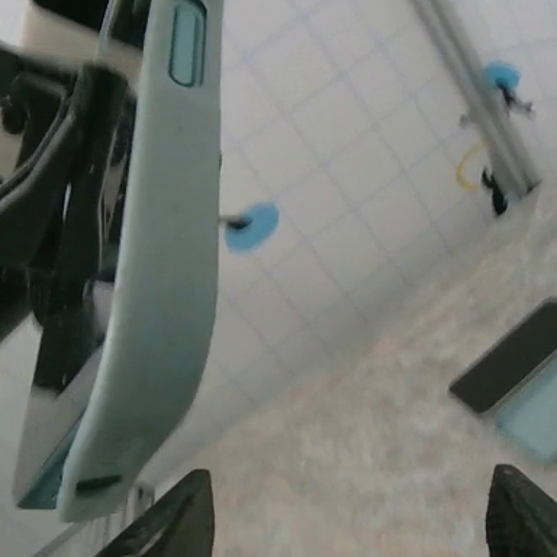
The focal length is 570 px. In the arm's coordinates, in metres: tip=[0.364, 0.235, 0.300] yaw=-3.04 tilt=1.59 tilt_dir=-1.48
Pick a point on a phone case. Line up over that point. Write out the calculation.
Phone case: at (163, 261)
Spot straight below the gripper: below the picture
Error right in the picture ≈ 0.008 m
Error up in the picture ≈ -0.012 m (measured parallel to the ground, though from here the point appears above the landing spot)
Picture right, in the arm's axes = (cos(yaw), sin(yaw)) = (cos(-3.04), sin(-3.04)) = (-0.995, -0.101)
Picture up, in the arm's axes = (-sin(yaw), cos(yaw)) = (0.101, -0.995)
Move = error right × picture right + error up × picture up = 0.008 × (-0.995, -0.101) + (-0.012) × (0.101, -0.995) = (-0.009, 0.011) m
New position = tip + move = (0.364, 0.235) + (-0.009, 0.011) = (0.355, 0.246) m
Distance to move = √((-0.009)² + 0.011²) = 0.014 m
Lined up to begin with (within 0.02 m)? 0.014 < 0.02, so yes
